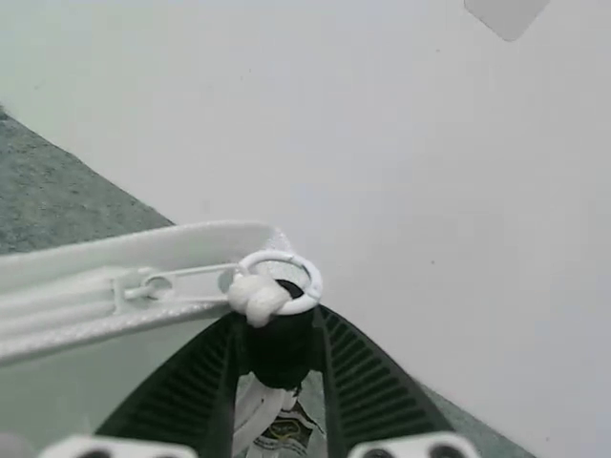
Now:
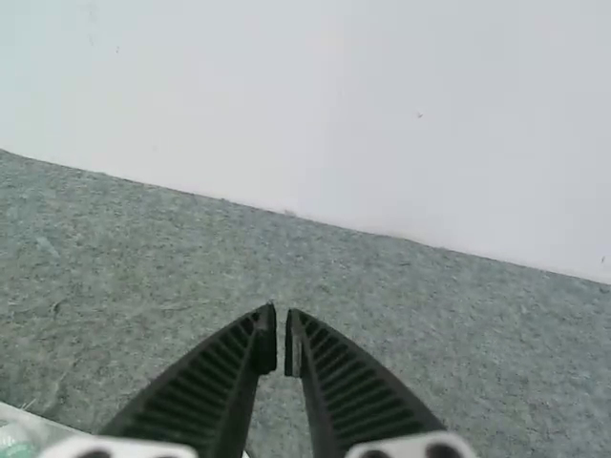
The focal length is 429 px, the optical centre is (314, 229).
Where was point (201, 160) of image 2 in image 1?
[230, 218]
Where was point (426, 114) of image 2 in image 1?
[427, 249]
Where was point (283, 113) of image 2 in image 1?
[314, 206]
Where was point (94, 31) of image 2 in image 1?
[189, 90]
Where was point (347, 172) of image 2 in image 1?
[348, 271]
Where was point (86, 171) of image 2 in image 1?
[126, 190]
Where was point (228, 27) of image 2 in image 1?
[298, 129]
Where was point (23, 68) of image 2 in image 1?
[114, 92]
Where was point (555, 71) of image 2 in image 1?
[535, 254]
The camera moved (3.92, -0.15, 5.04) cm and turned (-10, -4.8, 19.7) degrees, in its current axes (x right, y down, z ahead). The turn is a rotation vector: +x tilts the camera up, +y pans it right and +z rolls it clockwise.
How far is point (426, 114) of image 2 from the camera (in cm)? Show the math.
Same point in image 1: (427, 249)
Lens distortion: small
Corrected for the turn = (427, 249) rotated by (10, 4.8, -19.7) degrees = (455, 127)
Disparity in x = 455 - 426 = 29 px
Pixels from centre = 455 - 314 = 141 px
Depth = (focal length * move right - pixels from centre * move ahead) / disparity = (429 * 3.92 - 141 * 5.04) / 29 = (1681.68 - 710.64) / 29 = 971.04 / 29 = 33.5 cm
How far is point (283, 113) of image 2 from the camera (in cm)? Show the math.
Same point in image 1: (314, 206)
Lens distortion: small
Corrected for the turn = (314, 206) rotated by (10, 4.8, -19.7) degrees = (329, 126)
Disparity in x = 329 - 283 = 46 px
Pixels from centre = 329 - 314 = 15 px
Depth = (focal length * move right - pixels from centre * move ahead) / disparity = (429 * 3.92 - 15 * 5.04) / 46 = (1681.68 - 75.6) / 46 = 1606.08 / 46 = 34.9 cm
